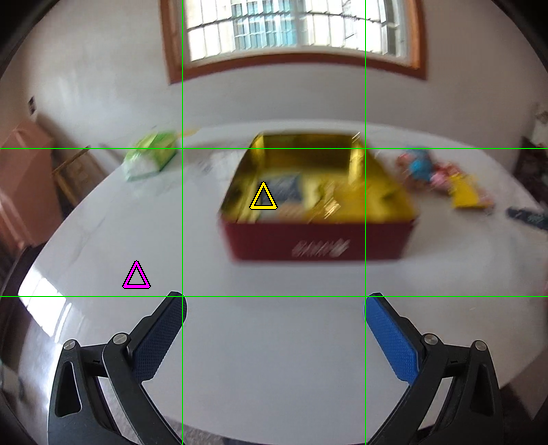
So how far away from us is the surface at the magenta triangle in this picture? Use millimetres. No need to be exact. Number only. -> 194
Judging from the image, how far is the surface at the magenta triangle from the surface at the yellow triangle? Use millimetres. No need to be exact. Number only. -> 172
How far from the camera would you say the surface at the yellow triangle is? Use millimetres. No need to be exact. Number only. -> 242
